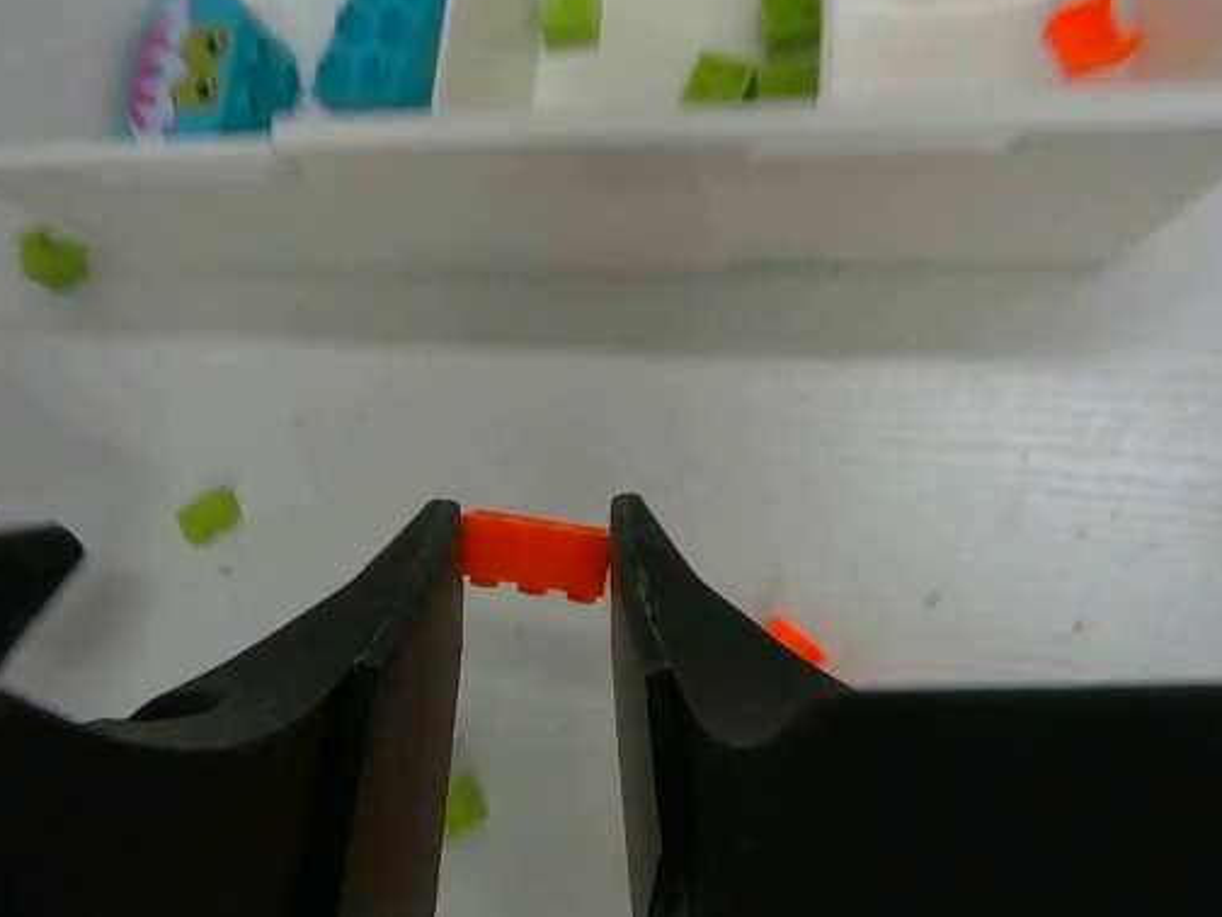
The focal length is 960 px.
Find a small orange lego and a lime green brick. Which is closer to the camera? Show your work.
Small orange lego: pixel (544, 556), depth ≈ 13.5 cm
Lime green brick: pixel (52, 260), depth ≈ 31.8 cm
Comparison: 13.5 < 31.8
Answer: small orange lego
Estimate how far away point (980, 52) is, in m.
0.262
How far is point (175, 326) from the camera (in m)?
0.315
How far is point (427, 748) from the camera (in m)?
0.104
